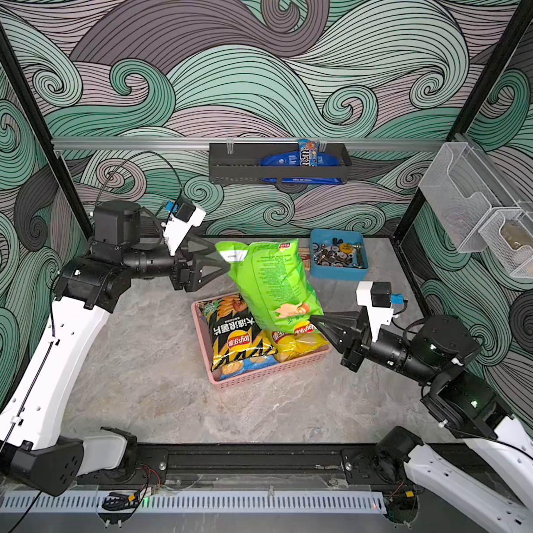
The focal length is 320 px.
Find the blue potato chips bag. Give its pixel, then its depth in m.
(252, 365), 0.860 m
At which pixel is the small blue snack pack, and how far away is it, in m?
(308, 149), 0.925 m
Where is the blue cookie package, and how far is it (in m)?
(285, 159), 0.947 m
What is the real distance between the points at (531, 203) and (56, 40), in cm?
116.8
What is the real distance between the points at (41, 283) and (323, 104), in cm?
96.5
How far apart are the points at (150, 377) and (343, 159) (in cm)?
83.8
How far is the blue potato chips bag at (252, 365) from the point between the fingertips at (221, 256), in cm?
38.8
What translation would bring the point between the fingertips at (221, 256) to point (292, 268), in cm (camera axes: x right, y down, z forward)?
11.4, 2.0, -10.0
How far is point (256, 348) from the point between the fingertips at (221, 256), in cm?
31.3
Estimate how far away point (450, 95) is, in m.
0.880
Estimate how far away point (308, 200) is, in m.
1.164
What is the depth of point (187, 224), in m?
0.527
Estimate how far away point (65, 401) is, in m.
0.422
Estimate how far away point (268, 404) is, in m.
0.844
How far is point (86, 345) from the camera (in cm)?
44.1
